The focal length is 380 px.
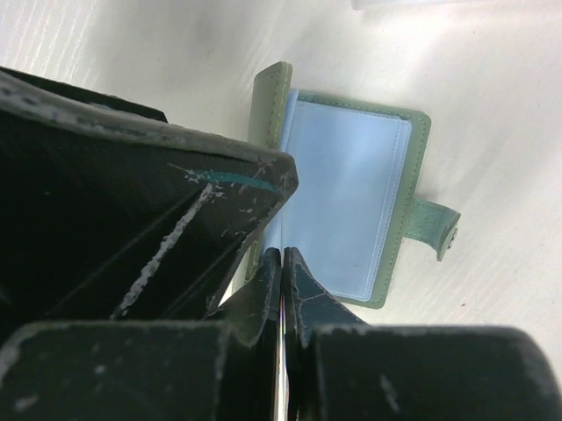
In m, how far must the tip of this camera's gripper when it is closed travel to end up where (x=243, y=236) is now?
0.05

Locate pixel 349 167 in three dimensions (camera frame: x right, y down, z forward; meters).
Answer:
(0.034, -0.021, 0.187)

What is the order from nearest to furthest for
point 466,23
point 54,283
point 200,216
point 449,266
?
point 54,283, point 200,216, point 466,23, point 449,266

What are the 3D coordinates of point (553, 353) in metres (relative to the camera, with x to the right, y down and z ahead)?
(0.153, 0.080, 0.208)

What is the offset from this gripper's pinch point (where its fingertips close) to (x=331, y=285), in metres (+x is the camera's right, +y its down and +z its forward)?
(0.027, 0.023, 0.055)

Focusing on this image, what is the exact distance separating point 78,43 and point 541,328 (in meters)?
0.29

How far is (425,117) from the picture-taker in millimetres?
184

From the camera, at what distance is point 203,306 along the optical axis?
96mm

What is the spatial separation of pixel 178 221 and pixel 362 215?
0.421 ft

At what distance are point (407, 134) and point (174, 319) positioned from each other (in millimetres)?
144

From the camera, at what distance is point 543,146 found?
183mm

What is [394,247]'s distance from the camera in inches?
7.72

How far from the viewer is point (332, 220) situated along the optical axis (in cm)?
19.4

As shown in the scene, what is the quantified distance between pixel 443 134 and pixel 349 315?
13.8 centimetres

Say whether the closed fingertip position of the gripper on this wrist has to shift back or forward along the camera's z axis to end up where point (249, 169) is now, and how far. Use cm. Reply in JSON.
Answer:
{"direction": "back", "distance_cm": 5.6}

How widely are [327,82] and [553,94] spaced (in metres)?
0.11

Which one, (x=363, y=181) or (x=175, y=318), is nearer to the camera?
(x=175, y=318)

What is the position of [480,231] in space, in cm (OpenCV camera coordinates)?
(10.4, 1.1, 19.5)

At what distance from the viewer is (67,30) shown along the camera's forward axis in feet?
0.62

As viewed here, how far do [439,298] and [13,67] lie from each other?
0.836 feet

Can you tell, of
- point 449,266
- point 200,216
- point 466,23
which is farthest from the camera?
point 449,266

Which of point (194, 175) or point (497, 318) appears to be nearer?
point (194, 175)

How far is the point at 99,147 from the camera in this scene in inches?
2.44

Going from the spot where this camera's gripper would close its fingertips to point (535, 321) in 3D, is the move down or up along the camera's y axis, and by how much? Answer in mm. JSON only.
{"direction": "down", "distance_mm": 44}

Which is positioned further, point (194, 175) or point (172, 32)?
point (172, 32)

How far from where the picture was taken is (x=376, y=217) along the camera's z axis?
0.19m

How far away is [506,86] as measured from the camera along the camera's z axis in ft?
0.58
